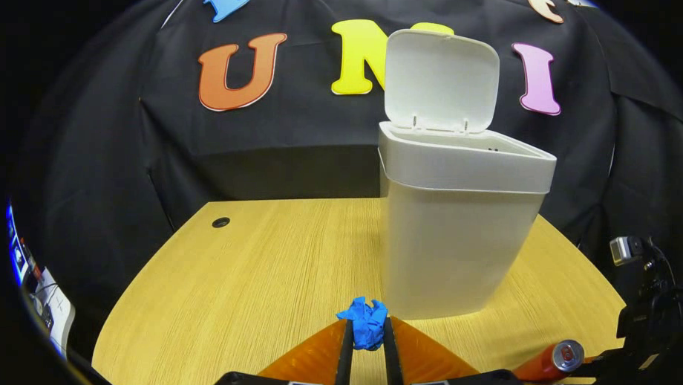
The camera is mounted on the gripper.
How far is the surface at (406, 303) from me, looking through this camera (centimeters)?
About 28.4 cm.
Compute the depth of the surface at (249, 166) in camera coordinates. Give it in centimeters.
Maybe 67.1 cm.
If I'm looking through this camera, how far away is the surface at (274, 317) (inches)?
Somewhere near 12.7 in.
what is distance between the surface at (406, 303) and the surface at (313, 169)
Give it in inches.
Roughly 19.2 in.
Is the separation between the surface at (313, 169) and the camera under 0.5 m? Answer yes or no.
no
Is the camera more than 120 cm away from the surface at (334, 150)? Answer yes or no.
no
